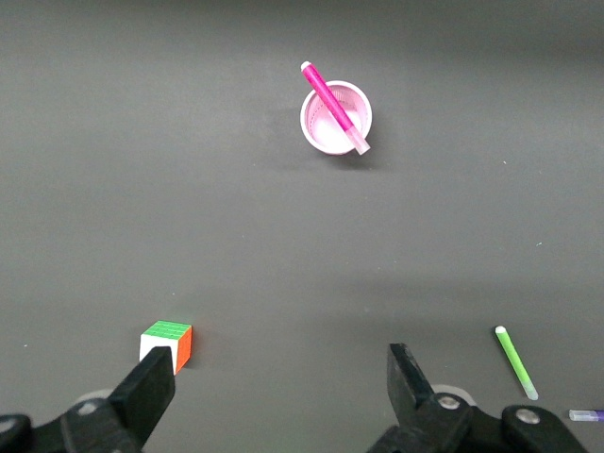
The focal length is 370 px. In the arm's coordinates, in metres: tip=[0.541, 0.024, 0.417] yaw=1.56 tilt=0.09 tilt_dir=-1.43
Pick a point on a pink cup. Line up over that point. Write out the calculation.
Pink cup: pixel (322, 129)
Spot straight below the gripper: (323, 242)
Gap right in the picture ≈ 0.001 m
Gap up in the picture ≈ 0.173 m
Picture right, in the arm's axes = (cos(yaw), sin(yaw)) = (cos(1.56), sin(1.56)) = (0.011, 1.000)
Picture up, in the arm's axes = (-sin(yaw), cos(yaw)) = (-1.000, 0.011)
Move = gap right * picture right + gap up * picture up = 0.001 * (0.011, 1.000) + 0.173 * (-1.000, 0.011) = (-0.173, 0.003) m
Target = tip + move = (0.541, 0.024) + (-0.173, 0.003) = (0.368, 0.027) m
Distance to move = sqrt((-0.173)^2 + 0.003^2) = 0.173 m
Lined up already (within 0.02 m)? 0.173 >= 0.02, so no
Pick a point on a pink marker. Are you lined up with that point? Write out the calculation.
Pink marker: pixel (313, 75)
Spot straight below the gripper: (323, 242)
Gap right in the picture ≈ -0.003 m
Gap up in the picture ≈ 0.217 m
Picture right, in the arm's axes = (cos(yaw), sin(yaw)) = (cos(1.56), sin(1.56)) = (0.011, 1.000)
Picture up, in the arm's axes = (-sin(yaw), cos(yaw)) = (-1.000, 0.011)
Move = gap right * picture right + gap up * picture up = -0.003 * (0.011, 1.000) + 0.217 * (-1.000, 0.011) = (-0.217, -0.001) m
Target = tip + move = (0.541, 0.024) + (-0.217, -0.001) = (0.324, 0.023) m
Distance to move = sqrt((-0.217)^2 + (-0.001)^2) = 0.217 m
Lined up (within 0.02 m)? 0.217 >= 0.02, so no
